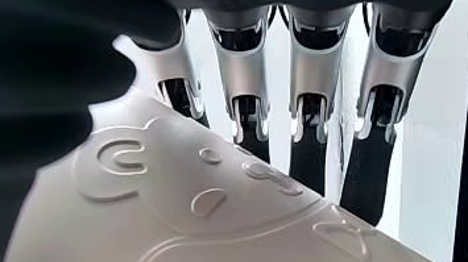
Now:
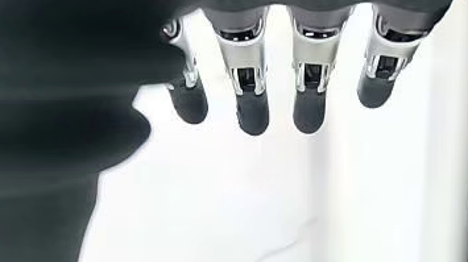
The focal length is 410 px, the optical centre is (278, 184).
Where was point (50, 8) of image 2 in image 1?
on the gripper
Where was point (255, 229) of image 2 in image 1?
hidden
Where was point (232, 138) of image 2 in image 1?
hidden
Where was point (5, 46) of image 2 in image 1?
on the gripper
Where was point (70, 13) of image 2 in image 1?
on the gripper
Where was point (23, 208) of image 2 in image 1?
on the gripper
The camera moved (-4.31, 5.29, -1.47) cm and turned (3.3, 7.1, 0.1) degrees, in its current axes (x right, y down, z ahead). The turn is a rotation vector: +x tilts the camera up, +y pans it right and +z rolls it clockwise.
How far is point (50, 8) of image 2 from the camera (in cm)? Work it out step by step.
In image 1: it moves with the camera, so can't triangulate
Depth: about 4.8 cm
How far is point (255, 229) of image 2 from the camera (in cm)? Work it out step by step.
In image 1: hidden, so can't triangulate
Depth: about 86.8 cm
